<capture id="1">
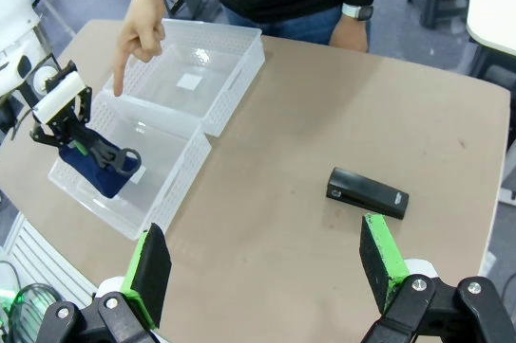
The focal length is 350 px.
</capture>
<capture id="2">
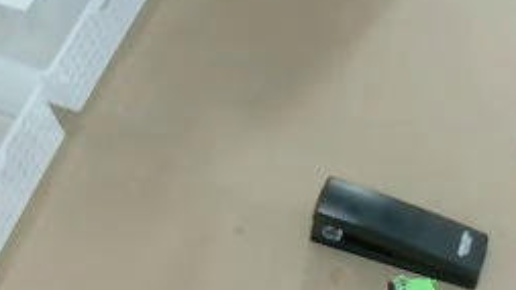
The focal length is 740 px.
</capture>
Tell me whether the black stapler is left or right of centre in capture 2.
right
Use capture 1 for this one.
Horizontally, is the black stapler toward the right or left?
right
